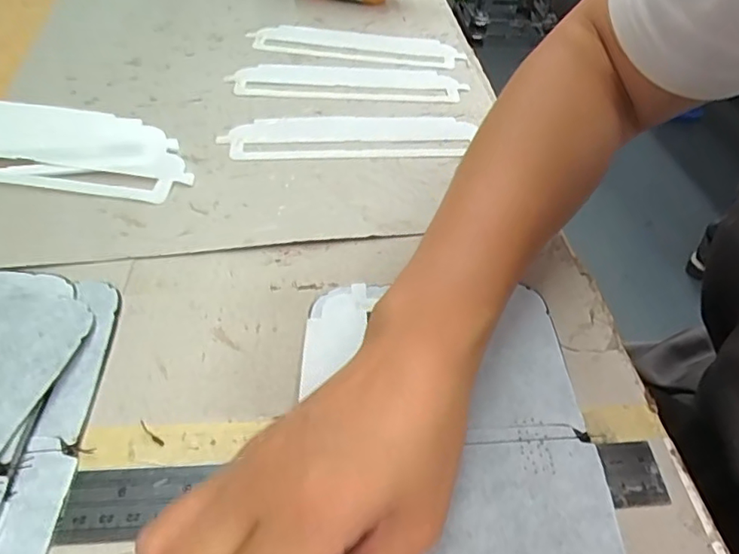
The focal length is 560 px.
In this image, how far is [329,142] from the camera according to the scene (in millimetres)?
399

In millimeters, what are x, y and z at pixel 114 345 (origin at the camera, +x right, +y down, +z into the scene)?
(-124, 34, 284)

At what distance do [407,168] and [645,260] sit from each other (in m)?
1.128

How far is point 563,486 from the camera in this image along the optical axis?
0.234 metres

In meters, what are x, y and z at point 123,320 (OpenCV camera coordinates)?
(-0.124, 0.022, 0.294)

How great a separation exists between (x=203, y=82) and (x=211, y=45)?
55mm

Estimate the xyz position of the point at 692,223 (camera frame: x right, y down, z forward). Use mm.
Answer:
(774, -127, 1272)

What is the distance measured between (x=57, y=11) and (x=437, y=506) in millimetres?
535

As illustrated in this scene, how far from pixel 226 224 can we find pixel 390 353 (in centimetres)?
16.7

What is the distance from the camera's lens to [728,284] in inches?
11.24

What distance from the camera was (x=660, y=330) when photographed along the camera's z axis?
4.347ft

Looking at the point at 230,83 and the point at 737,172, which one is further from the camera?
the point at 737,172

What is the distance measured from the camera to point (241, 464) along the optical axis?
7.62 inches

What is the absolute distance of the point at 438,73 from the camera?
46.9cm

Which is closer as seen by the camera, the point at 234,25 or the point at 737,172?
the point at 234,25

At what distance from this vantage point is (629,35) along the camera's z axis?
259 millimetres

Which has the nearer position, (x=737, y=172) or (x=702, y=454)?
(x=702, y=454)

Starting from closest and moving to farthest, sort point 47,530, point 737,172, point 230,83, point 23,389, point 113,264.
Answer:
point 47,530
point 23,389
point 113,264
point 230,83
point 737,172

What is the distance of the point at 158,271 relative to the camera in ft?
1.046

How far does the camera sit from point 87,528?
0.229m

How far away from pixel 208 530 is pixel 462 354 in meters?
0.104

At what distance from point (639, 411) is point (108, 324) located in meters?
0.265

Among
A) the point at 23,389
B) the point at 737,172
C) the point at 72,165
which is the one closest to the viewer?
the point at 23,389
